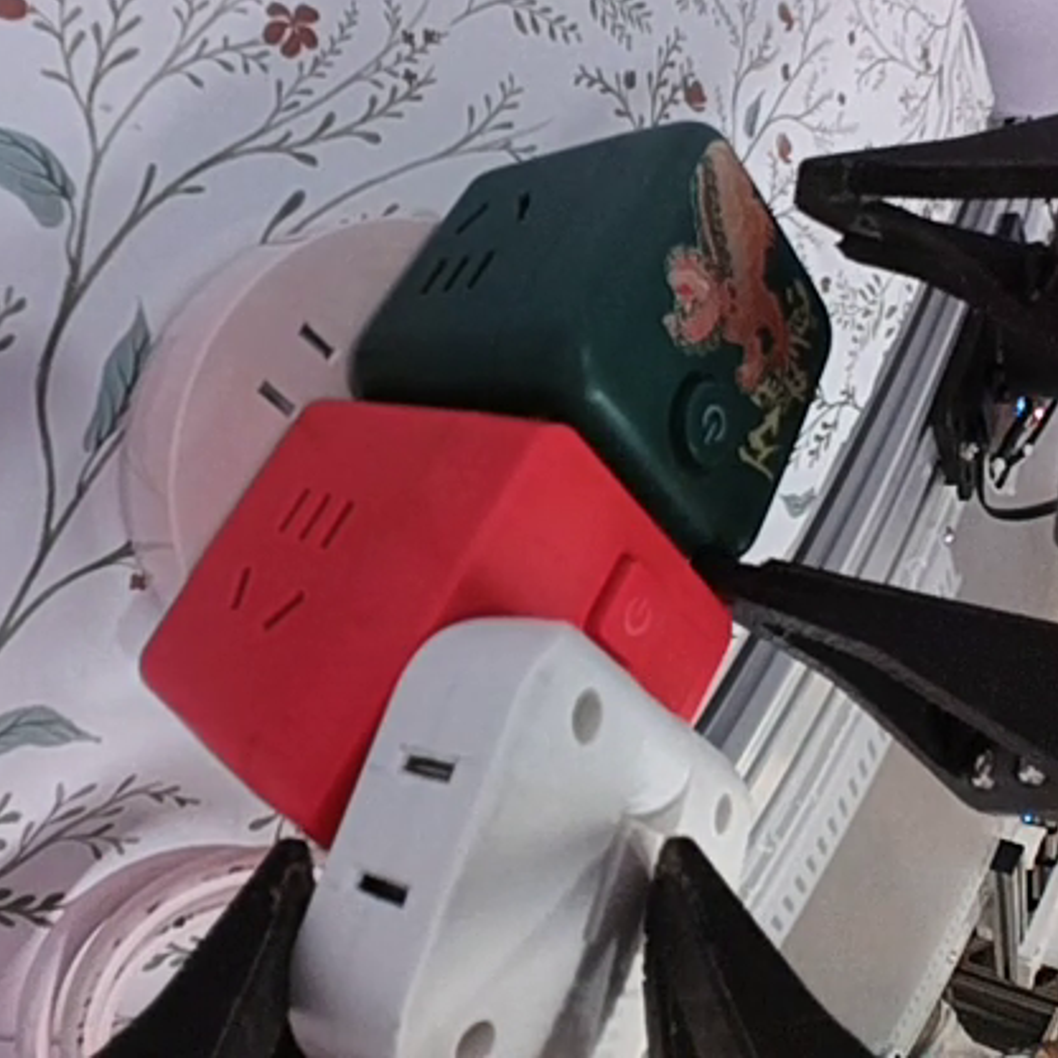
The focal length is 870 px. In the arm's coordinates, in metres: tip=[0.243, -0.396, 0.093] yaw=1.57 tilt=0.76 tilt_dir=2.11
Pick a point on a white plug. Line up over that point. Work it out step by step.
White plug: at (525, 784)
Where the gripper would land: (482, 883)
Offset right in the picture ≈ -0.006 m, ignoring height (the point only appears right of the landing spot because of the viewpoint)
Offset up in the picture ≈ 0.021 m
Picture right, in the arm's axes = (cos(yaw), sin(yaw)) = (cos(1.57), sin(1.57)) = (0.001, 1.000)
Picture up, in the arm's axes = (-sin(yaw), cos(yaw)) = (-1.000, 0.001)
Move = offset right × picture right + offset up × picture up = -0.006 × (0.001, 1.000) + 0.021 × (-1.000, 0.001) = (-0.021, -0.006) m
New position = tip + move = (0.243, -0.396) + (-0.021, -0.006) = (0.222, -0.402) m
Length of the move = √((-0.021)² + (-0.006)²) = 0.022 m
Lined up before moving (within 0.02 m)? 0.022 ≥ 0.02, so no
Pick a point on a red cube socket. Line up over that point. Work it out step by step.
Red cube socket: at (390, 525)
Where the gripper would land: (482, 883)
Offset right in the picture ≈ 0.003 m
Offset up in the picture ≈ 0.040 m
Picture right, in the arm's axes = (cos(yaw), sin(yaw)) = (cos(1.57), sin(1.57)) = (0.001, 1.000)
Picture up, in the arm's axes = (-sin(yaw), cos(yaw)) = (-1.000, 0.001)
Move = offset right × picture right + offset up × picture up = 0.003 × (0.001, 1.000) + 0.040 × (-1.000, 0.001) = (-0.040, 0.003) m
New position = tip + move = (0.243, -0.396) + (-0.040, 0.003) = (0.203, -0.393) m
Length of the move = √((-0.040)² + 0.003²) = 0.040 m
Lined up before moving (within 0.02 m)? 0.040 ≥ 0.02, so no
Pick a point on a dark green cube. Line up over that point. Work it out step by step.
Dark green cube: at (609, 288)
Where the gripper would land: (482, 883)
Offset right in the picture ≈ 0.030 m
Offset up in the picture ≈ 0.070 m
Picture right, in the arm's axes = (cos(yaw), sin(yaw)) = (cos(1.57), sin(1.57)) = (0.001, 1.000)
Picture up, in the arm's axes = (-sin(yaw), cos(yaw)) = (-1.000, 0.001)
Move = offset right × picture right + offset up × picture up = 0.030 × (0.001, 1.000) + 0.070 × (-1.000, 0.001) = (-0.070, 0.030) m
New position = tip + move = (0.243, -0.396) + (-0.070, 0.030) = (0.173, -0.366) m
Length of the move = √((-0.070)² + 0.030²) = 0.076 m
Lined up before moving (within 0.02 m)? 0.076 ≥ 0.02, so no
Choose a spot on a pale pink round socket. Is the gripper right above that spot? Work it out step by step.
Pale pink round socket: at (260, 344)
Where the gripper would land: (482, 883)
Offset right in the picture ≈ 0.006 m, ignoring height (the point only appears left of the landing spot because of the viewpoint)
Offset up in the picture ≈ 0.064 m
Picture right, in the arm's axes = (cos(yaw), sin(yaw)) = (cos(1.57), sin(1.57)) = (0.001, 1.000)
Picture up, in the arm's axes = (-sin(yaw), cos(yaw)) = (-1.000, 0.001)
Move = offset right × picture right + offset up × picture up = 0.006 × (0.001, 1.000) + 0.064 × (-1.000, 0.001) = (-0.064, 0.006) m
New position = tip + move = (0.243, -0.396) + (-0.064, 0.006) = (0.179, -0.390) m
Length of the move = √((-0.064)² + 0.006²) = 0.064 m
Lined up (within 0.02 m)? 0.064 ≥ 0.02, so no
